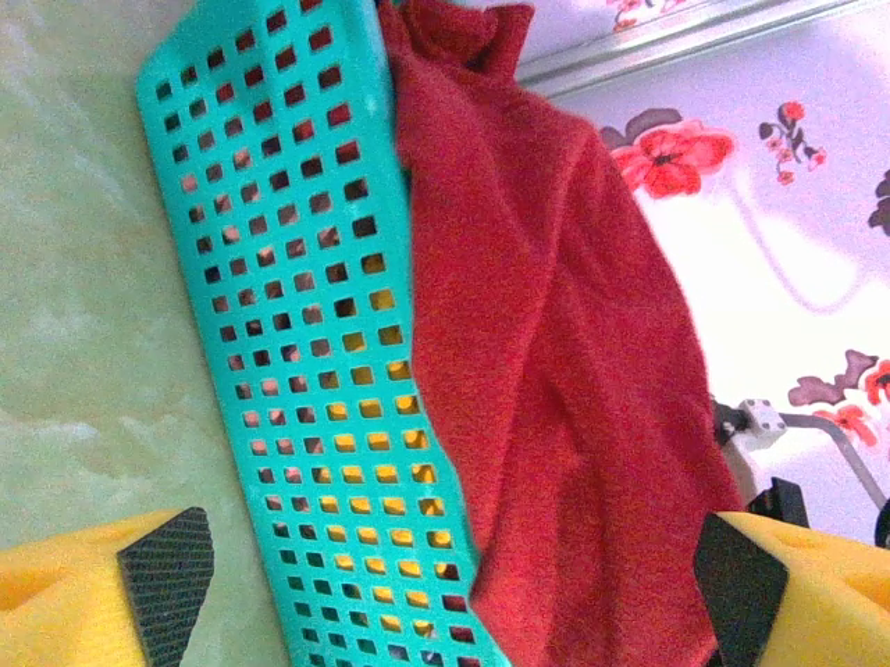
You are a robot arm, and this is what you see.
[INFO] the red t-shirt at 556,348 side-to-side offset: 2.6 cm right
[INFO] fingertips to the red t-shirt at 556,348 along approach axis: 4.8 cm
